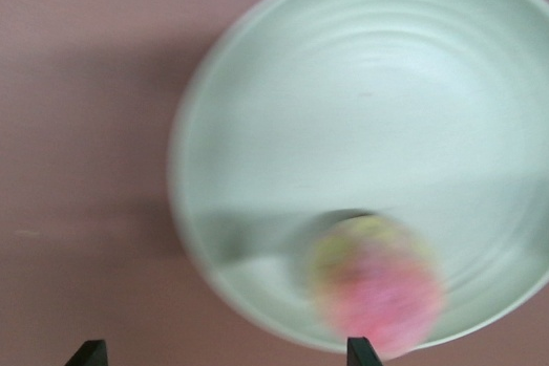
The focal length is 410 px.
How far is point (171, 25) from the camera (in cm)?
22.6
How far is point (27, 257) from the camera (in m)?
0.30
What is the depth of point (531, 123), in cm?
21.8
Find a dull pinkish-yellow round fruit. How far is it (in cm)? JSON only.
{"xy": [376, 286], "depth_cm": 21.8}
